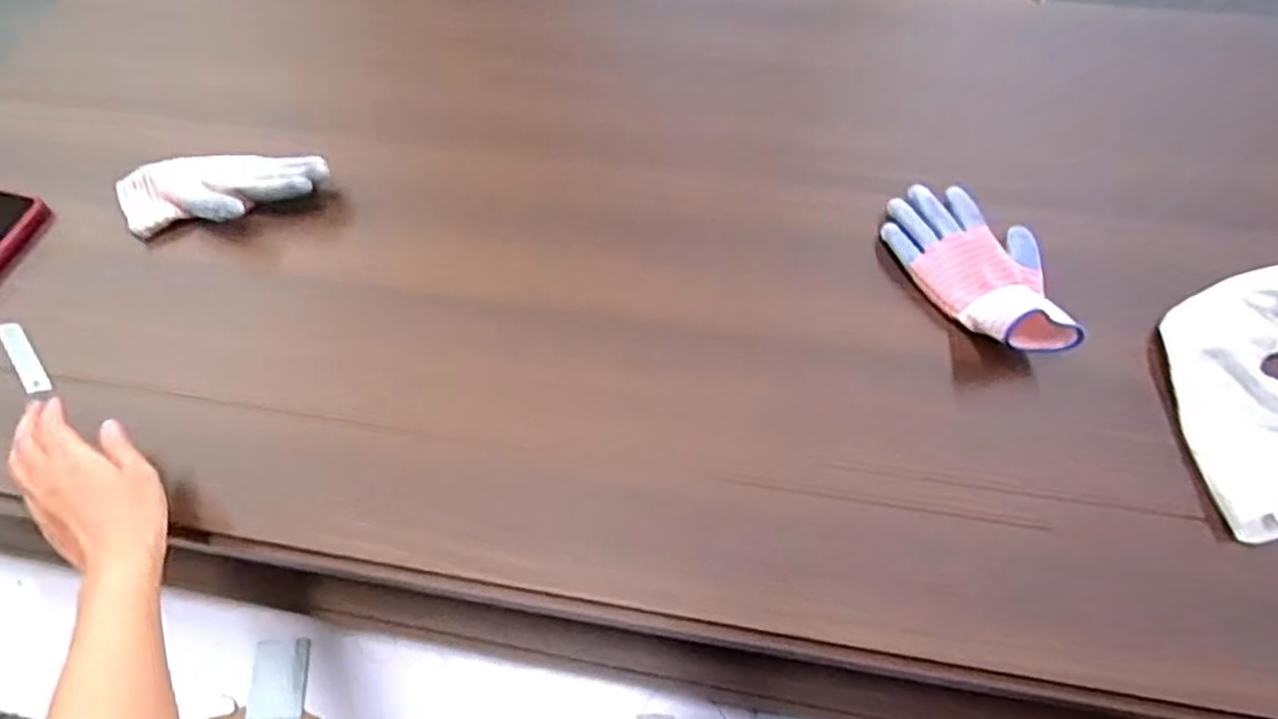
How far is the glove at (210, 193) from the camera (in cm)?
62.0
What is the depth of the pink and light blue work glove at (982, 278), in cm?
54.8
